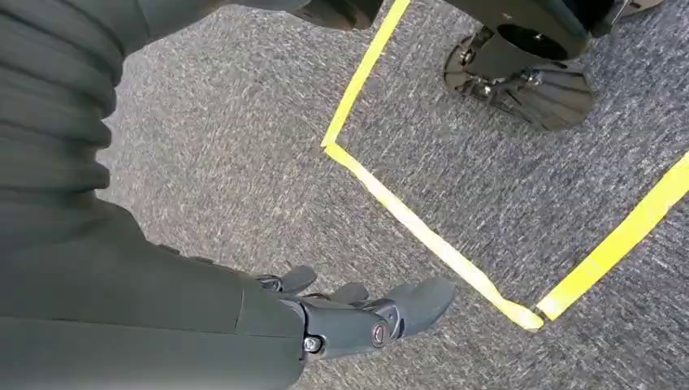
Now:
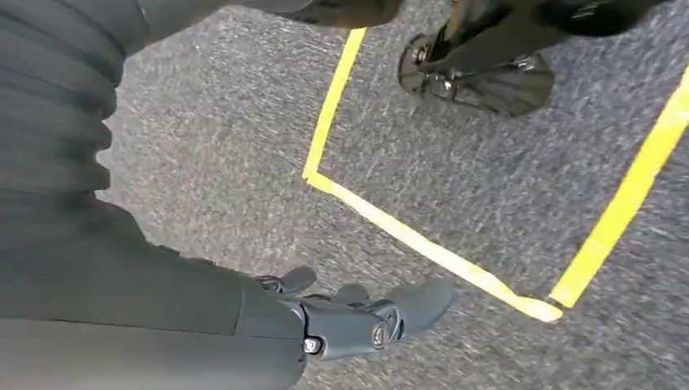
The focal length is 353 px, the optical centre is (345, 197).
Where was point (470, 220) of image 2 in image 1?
[473, 216]
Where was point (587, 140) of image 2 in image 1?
[609, 157]
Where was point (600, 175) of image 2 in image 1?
[613, 195]
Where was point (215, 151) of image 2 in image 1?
[243, 105]
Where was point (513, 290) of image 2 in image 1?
[501, 292]
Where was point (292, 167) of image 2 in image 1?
[312, 134]
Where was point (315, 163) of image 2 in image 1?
[335, 133]
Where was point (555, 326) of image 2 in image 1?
[534, 334]
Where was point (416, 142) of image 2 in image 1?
[435, 129]
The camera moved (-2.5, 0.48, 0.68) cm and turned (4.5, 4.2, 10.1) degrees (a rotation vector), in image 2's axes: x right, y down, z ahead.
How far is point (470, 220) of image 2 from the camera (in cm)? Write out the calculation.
Match in image 1: (473, 216)
Lens distortion: small
Without the rotation = (473, 216) rotated by (-4.5, -4.2, -10.1) degrees = (449, 223)
Shift in x = 449 - 470 = -21 px
Pixels from centre = 449 - 345 = 104 px
Depth = (focal length · move right - pixels from centre · move ahead) / shift = (353 · (-2.5) - 104 · 0.68) / (-21) = (-882.5 - 70.72) / (-21) = -953.22 / (-21) = 45.4 cm
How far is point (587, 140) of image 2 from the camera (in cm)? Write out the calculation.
Match in image 1: (609, 157)
Lens distortion: small
Without the rotation = (609, 157) rotated by (-4.5, -4.2, -10.1) degrees = (560, 145)
Shift in x = 560 - 587 = -27 px
Pixels from centre = 560 - 345 = 215 px
Depth = (focal length · move right - pixels from centre · move ahead) / shift = (353 · (-2.5) - 215 · 0.68) / (-27) = (-882.5 - 146.2) / (-27) = -1028.7 / (-27) = 38.1 cm
